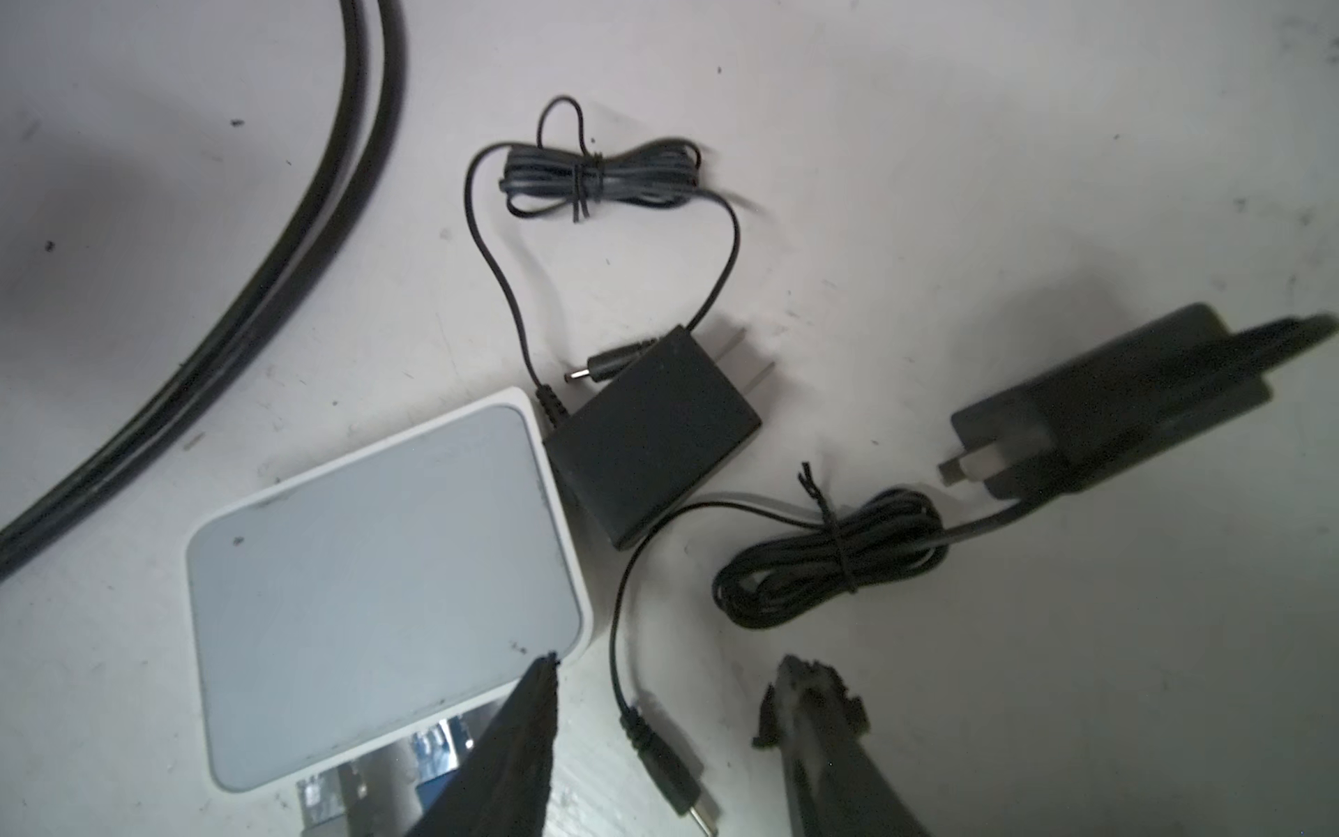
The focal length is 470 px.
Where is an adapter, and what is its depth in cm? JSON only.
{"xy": [1100, 420], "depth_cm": 10.5}
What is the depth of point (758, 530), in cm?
13.9
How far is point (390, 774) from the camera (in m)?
0.134
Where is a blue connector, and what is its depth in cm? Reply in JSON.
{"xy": [434, 747], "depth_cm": 12.1}
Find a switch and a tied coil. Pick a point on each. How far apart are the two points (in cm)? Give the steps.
Switch: at (384, 579), depth ≈ 12.3 cm
Tied coil: at (834, 566), depth ≈ 12.4 cm
Offset in the image plane ≈ 11.8 cm
Depth offset = 12.4 - 12.3 = 0.1 cm
Total distance = √(offset in the image plane² + depth offset²) = √(11.8² + 0.1²) = 11.8 cm
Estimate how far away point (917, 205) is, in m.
0.156
